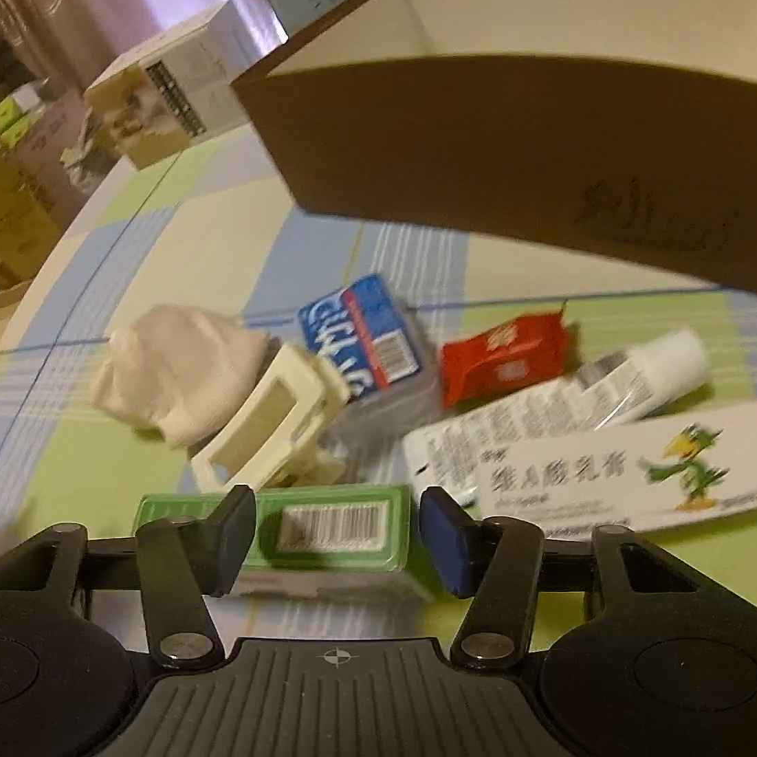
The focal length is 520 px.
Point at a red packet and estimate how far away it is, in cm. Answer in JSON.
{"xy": [502, 357], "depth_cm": 21.3}
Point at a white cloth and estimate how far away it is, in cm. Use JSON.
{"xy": [178, 372], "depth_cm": 27.8}
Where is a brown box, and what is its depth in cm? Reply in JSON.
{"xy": [544, 161], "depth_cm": 22.3}
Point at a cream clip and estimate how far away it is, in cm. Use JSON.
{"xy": [267, 428], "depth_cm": 22.5}
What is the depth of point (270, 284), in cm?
34.7
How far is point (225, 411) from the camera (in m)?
0.278
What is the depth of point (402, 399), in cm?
22.5
